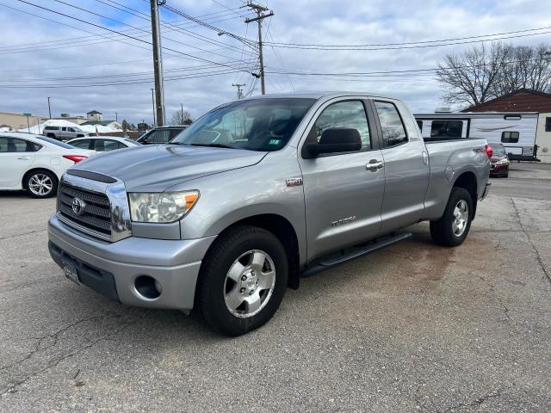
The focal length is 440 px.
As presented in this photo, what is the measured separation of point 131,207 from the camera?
2895 mm

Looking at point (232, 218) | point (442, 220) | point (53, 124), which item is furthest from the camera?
point (53, 124)

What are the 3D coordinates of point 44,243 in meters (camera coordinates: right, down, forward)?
(-3.09, 0.50, 5.88)

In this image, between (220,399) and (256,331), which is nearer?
(220,399)

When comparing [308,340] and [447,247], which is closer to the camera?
[308,340]

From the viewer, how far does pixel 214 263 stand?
2.97m

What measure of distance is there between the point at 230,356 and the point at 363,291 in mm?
1714

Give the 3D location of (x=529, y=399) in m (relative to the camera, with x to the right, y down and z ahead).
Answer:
(1.50, 1.14, 2.60)

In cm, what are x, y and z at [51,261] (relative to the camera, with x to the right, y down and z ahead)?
(-261, 64, 512)

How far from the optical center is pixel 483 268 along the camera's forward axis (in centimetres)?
506

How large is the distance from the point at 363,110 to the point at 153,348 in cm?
293

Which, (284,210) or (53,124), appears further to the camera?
(53,124)

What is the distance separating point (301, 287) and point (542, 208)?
7788mm

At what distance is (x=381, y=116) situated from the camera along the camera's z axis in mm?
4605

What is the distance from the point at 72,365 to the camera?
9.57ft

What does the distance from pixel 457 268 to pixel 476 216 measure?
382cm

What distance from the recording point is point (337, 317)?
12.2ft

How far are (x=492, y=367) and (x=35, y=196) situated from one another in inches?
397

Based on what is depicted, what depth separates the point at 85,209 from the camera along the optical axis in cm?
321

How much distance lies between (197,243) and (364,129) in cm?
227

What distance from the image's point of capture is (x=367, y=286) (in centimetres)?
444

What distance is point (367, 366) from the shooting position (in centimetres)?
294

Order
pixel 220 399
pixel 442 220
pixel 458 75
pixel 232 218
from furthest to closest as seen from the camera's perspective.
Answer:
pixel 458 75 > pixel 442 220 > pixel 232 218 > pixel 220 399
